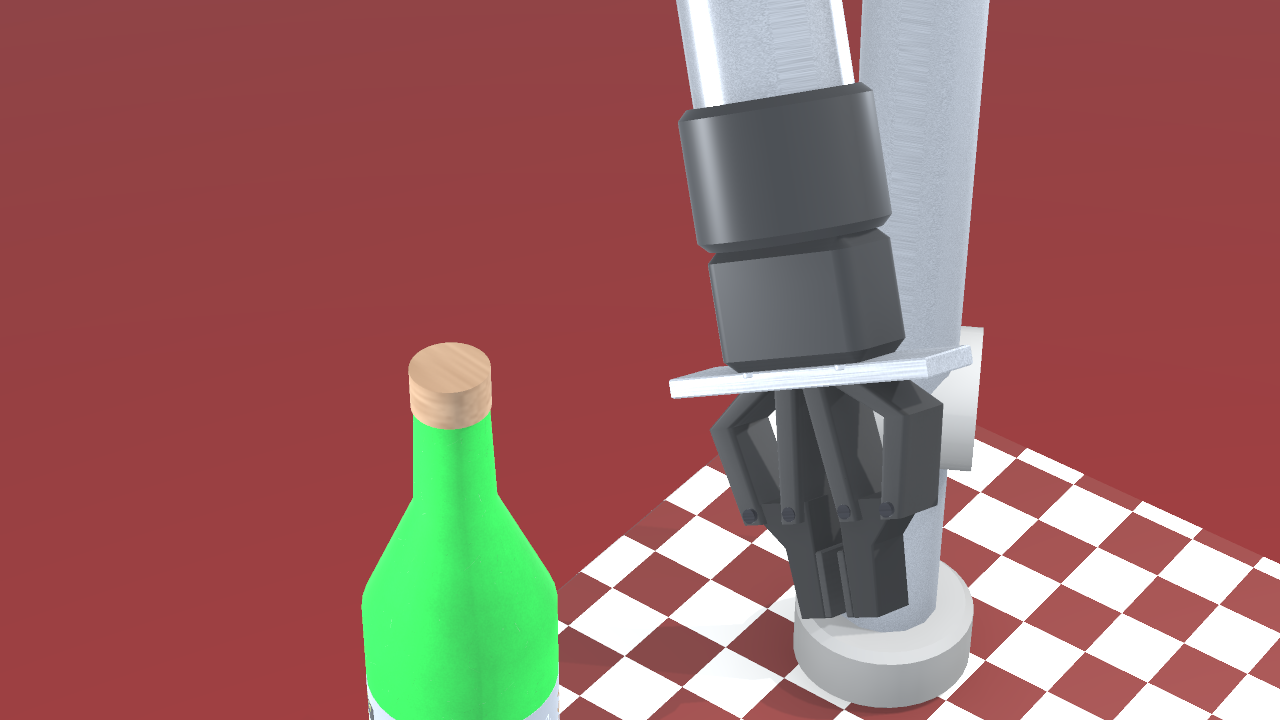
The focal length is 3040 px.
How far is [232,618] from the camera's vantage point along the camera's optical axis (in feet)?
8.700

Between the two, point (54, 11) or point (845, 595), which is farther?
point (54, 11)

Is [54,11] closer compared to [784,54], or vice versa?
[784,54]

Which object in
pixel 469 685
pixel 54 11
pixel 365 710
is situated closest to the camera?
pixel 469 685

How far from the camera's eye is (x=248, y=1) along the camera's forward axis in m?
3.465

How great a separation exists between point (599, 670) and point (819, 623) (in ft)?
0.351

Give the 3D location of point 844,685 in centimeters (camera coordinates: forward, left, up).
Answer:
(139.1, -9.4, -14.9)

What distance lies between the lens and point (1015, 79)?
10.965ft

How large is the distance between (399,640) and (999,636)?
1.265 feet

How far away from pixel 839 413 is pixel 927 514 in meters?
0.463

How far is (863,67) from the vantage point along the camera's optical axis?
1178mm

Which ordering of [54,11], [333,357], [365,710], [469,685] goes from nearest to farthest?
[469,685] < [365,710] < [333,357] < [54,11]

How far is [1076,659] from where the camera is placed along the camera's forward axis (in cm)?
142.5

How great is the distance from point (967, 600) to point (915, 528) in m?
0.072

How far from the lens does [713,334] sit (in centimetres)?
297.6

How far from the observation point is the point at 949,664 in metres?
1.392

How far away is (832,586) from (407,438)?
6.424ft

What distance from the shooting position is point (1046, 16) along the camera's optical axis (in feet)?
11.308

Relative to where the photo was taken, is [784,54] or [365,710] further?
[365,710]

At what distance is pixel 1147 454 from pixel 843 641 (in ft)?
4.922

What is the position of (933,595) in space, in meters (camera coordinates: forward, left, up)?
(1.391, -0.134, -0.108)

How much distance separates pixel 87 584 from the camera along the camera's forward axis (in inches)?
105.73

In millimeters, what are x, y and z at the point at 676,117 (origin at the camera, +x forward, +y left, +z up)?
(3280, -39, 261)
